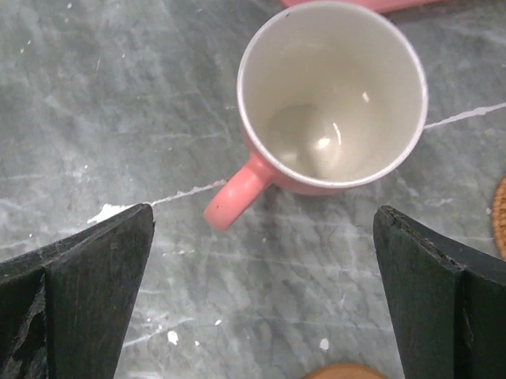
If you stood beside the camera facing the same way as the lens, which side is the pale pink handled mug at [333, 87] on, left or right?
right
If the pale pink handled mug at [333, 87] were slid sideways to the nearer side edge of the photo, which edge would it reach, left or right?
right
